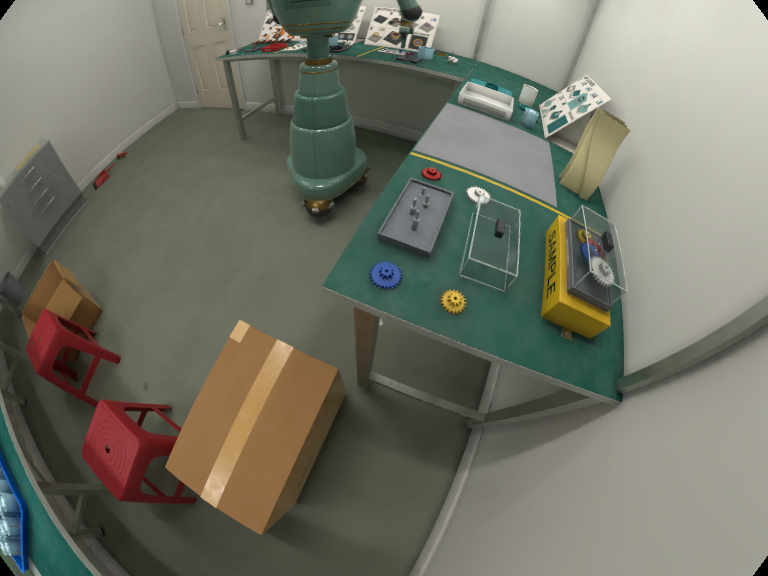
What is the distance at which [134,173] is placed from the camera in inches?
70.19

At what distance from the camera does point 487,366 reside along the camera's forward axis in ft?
3.944

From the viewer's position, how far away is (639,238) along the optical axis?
455mm

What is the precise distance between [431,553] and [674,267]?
1.150 m

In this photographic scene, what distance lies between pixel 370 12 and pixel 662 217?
81.10 inches

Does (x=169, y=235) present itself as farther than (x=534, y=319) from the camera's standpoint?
Yes

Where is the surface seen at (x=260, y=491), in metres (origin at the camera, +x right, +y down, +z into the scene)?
(-0.320, 0.527, 0.549)

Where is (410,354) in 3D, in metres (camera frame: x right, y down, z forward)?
(0.116, 0.291, 1.210)

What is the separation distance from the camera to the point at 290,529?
2.572 feet

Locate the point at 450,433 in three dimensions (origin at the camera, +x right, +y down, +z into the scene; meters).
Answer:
(0.276, 0.604, 1.044)

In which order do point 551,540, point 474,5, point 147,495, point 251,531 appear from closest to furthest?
point 551,540, point 147,495, point 251,531, point 474,5

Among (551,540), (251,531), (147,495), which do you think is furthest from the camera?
(251,531)

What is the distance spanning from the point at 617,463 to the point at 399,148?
86.91 inches

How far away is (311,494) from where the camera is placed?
875mm

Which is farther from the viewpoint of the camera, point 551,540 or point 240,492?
point 240,492

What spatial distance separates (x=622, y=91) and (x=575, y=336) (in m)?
0.923

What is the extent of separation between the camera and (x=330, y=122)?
113.3 cm

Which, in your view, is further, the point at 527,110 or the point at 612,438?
the point at 527,110

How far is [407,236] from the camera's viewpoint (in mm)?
482

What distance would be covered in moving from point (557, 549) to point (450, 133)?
1032 mm

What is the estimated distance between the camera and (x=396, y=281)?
0.442 m

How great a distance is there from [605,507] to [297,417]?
721 millimetres

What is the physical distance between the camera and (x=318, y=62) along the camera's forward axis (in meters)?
0.910
